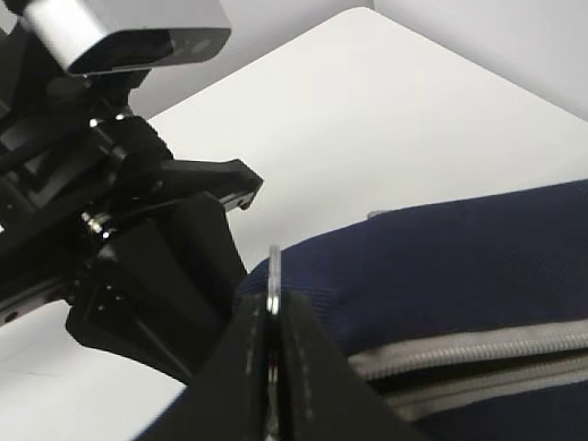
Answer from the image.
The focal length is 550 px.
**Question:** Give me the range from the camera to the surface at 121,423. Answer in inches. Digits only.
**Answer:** 17.7

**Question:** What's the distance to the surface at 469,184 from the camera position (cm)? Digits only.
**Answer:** 52.1

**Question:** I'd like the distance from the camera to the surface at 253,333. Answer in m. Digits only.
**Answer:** 0.097

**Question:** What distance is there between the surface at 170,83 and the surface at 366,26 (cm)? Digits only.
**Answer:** 29.0

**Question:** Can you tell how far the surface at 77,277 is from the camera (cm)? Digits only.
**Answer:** 21.8

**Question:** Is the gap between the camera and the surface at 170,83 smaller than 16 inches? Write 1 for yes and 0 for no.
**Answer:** 0

